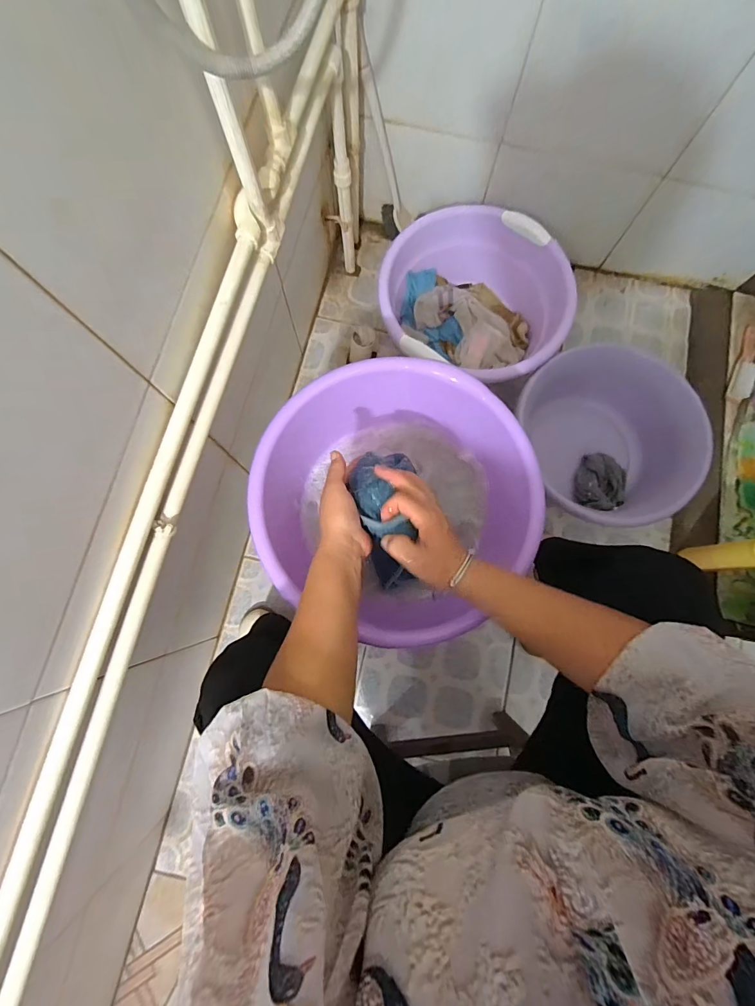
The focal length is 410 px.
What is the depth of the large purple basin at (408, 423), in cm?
57.6
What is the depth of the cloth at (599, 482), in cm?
87.7
